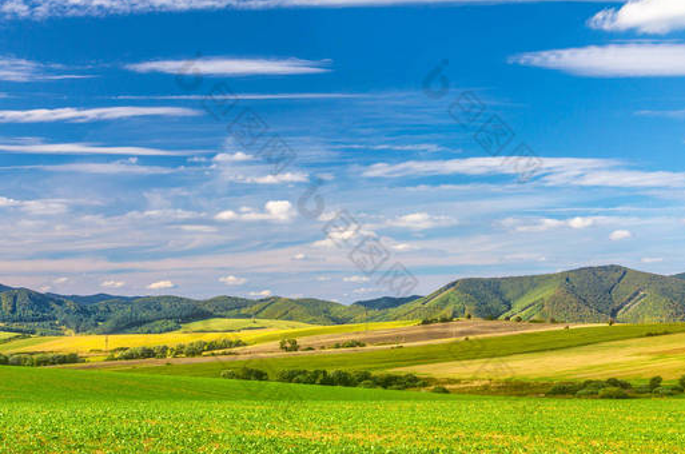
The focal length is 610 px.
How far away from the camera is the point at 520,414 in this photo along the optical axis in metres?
54.8

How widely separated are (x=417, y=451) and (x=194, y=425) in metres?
15.7

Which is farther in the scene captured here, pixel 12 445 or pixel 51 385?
pixel 51 385

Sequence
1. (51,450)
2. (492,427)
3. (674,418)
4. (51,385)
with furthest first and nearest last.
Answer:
(51,385) > (674,418) > (492,427) > (51,450)

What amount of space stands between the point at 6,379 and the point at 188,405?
1343 inches

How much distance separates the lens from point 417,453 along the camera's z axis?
99.4ft

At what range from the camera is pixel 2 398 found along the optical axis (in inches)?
2442

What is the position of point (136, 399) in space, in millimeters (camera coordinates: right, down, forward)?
(-22029, 18582, 65983)

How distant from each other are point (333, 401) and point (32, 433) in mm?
41651

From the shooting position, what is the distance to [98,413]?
45.0 metres

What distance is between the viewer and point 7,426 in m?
34.9

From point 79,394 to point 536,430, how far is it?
5157cm

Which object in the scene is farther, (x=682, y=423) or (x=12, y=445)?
(x=682, y=423)

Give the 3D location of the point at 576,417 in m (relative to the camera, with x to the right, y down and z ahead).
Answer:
(20.09, 16.39, 52.18)

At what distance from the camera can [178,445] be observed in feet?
101

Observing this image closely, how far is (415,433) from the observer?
38.7 metres

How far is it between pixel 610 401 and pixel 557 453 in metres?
53.5

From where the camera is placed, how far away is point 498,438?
3710cm

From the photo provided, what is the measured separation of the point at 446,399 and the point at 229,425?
143ft

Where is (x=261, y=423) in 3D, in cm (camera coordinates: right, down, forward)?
(-559, 1357, 4213)

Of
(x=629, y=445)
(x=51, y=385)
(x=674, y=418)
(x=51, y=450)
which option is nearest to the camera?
(x=51, y=450)

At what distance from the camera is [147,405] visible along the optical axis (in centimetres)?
5627

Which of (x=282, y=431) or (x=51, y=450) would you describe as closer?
(x=51, y=450)
